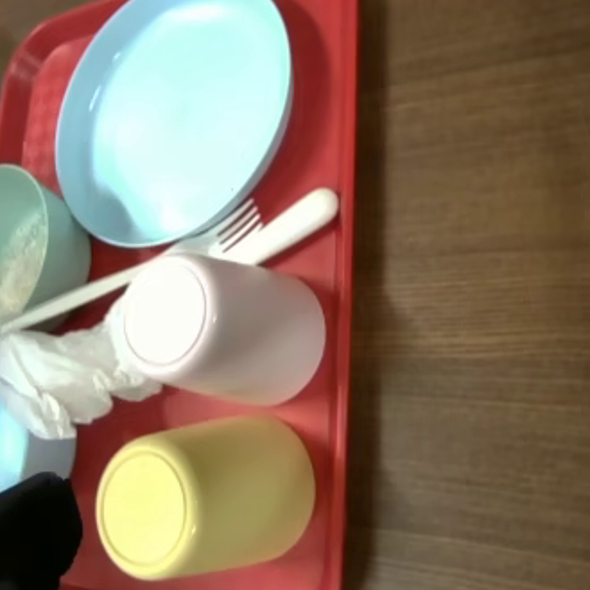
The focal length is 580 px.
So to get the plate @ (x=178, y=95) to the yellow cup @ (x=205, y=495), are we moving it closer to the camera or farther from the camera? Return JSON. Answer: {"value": "closer"}
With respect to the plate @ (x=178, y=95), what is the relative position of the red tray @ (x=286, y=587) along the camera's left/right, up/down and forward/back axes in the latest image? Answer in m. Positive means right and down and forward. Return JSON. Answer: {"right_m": 0.081, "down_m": 0.279, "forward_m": -0.094}
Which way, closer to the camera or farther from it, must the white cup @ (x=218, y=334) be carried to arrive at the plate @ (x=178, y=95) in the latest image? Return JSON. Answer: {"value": "farther"}
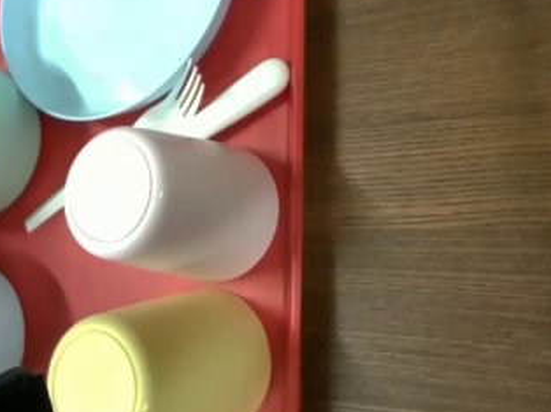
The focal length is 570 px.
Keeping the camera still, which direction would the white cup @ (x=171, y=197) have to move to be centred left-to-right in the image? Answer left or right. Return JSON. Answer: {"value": "right"}
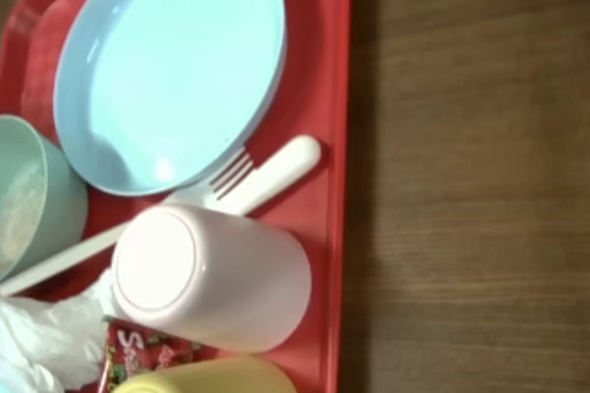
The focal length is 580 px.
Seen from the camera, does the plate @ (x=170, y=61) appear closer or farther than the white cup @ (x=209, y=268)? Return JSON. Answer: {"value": "farther"}
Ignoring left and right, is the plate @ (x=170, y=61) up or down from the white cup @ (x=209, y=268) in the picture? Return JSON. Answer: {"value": "up"}
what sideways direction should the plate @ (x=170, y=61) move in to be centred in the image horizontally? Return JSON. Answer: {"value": "right"}
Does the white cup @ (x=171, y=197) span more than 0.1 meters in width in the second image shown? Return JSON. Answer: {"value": false}
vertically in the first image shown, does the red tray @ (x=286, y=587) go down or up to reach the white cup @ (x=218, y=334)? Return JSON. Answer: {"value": "up"}
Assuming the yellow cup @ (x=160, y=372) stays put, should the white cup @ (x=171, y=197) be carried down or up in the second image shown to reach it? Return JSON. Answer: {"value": "down"}
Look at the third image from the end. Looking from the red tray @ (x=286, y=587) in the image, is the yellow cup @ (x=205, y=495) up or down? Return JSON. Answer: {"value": "up"}
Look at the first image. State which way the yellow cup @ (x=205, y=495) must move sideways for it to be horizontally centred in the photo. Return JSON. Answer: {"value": "right"}
